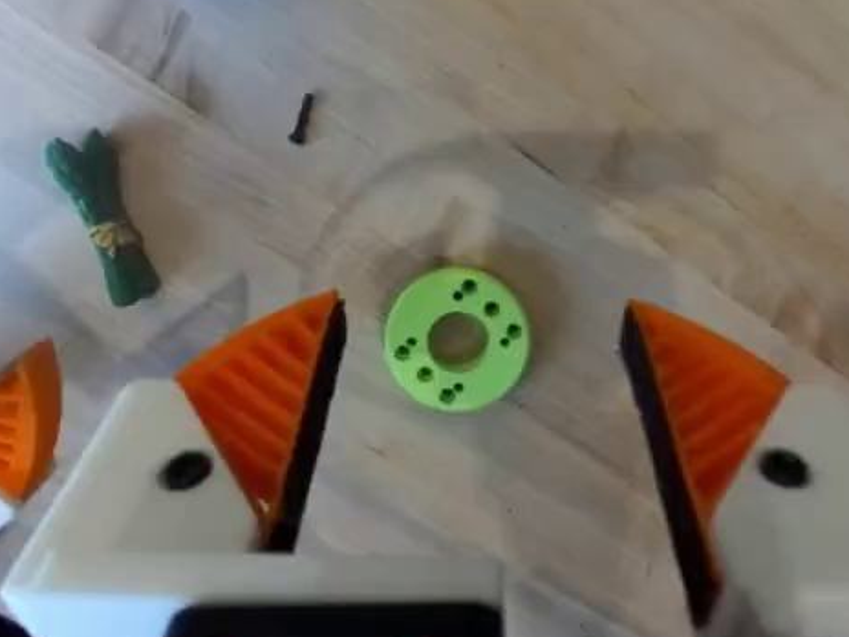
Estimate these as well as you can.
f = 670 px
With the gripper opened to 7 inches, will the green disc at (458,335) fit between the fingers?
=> yes
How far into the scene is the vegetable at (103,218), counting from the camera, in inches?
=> ~15.2 inches
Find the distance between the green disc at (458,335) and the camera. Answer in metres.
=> ~0.418 metres
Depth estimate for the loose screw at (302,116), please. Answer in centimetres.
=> ~39.7 centimetres
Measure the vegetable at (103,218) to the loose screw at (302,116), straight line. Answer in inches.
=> ~5.1 inches
